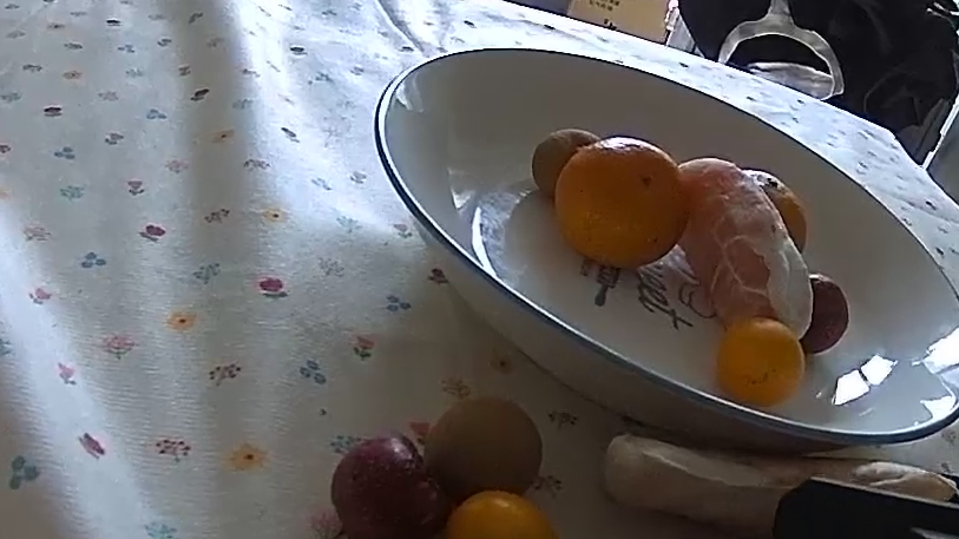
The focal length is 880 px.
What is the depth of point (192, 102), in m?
0.300
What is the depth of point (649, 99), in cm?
34.5
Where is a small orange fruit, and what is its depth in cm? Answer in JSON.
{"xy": [617, 192], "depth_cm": 26.7}
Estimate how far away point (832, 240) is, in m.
0.323
